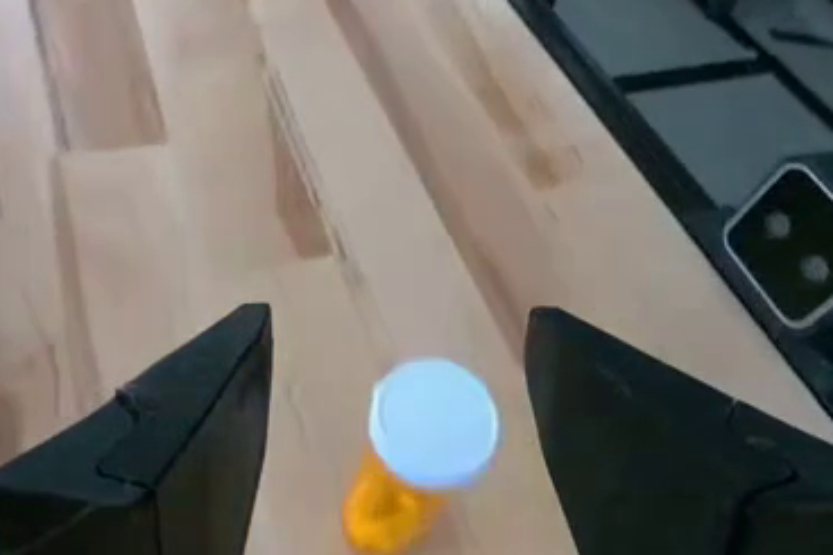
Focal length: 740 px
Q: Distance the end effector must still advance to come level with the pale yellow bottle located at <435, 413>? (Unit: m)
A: It's 0.031 m.
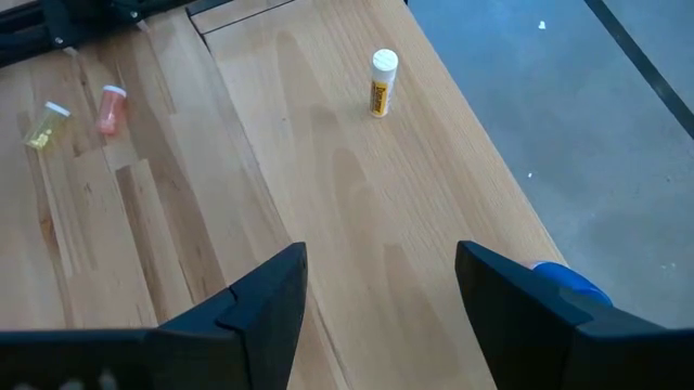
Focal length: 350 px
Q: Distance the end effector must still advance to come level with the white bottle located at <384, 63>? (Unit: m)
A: It's 0.170 m.
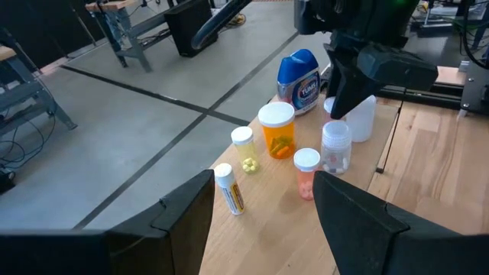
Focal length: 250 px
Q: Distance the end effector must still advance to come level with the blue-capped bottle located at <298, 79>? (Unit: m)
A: It's 0.267 m.
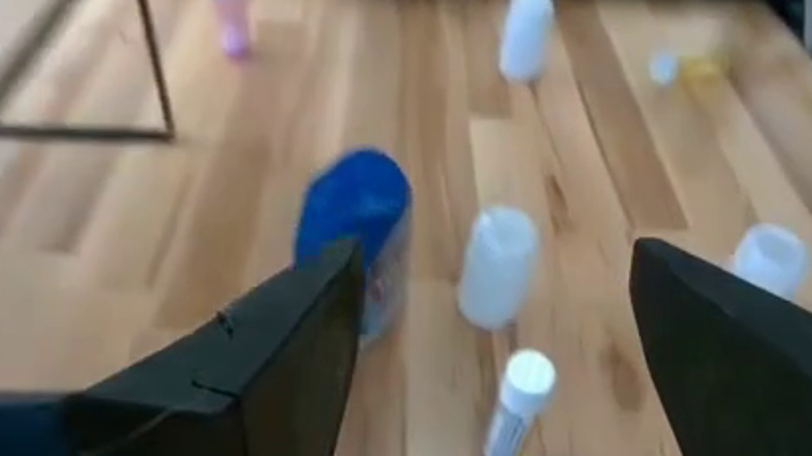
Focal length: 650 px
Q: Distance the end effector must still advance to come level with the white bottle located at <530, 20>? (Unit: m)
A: It's 0.381 m.
